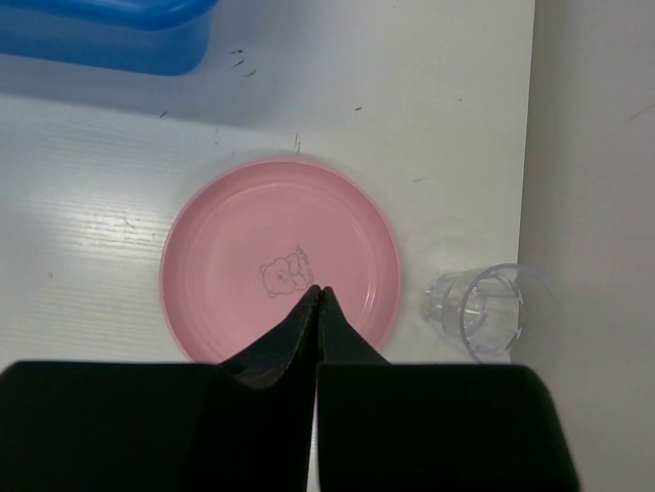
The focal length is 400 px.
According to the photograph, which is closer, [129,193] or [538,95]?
[129,193]

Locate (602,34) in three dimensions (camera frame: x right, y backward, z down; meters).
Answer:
(0.243, -0.364, -0.191)

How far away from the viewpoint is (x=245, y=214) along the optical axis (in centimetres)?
34.8

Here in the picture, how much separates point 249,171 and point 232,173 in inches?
0.57

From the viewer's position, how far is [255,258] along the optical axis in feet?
1.144

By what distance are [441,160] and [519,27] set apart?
0.171 metres

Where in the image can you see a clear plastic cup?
[490, 311]

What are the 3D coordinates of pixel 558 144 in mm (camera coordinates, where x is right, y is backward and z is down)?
(223, -401, -100)

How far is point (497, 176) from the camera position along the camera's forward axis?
401mm

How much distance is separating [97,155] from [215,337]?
0.593ft

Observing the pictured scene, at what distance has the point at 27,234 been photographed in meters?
0.318

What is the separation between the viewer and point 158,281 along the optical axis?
0.335 meters

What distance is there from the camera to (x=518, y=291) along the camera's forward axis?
395 mm

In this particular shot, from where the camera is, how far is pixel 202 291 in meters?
0.339

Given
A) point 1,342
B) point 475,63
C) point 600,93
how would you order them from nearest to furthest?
1. point 1,342
2. point 600,93
3. point 475,63

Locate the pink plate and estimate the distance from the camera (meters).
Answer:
(236, 257), 0.346 meters

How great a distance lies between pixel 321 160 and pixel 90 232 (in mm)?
204

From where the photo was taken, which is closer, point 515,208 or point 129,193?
point 129,193

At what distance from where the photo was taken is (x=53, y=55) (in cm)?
31.5
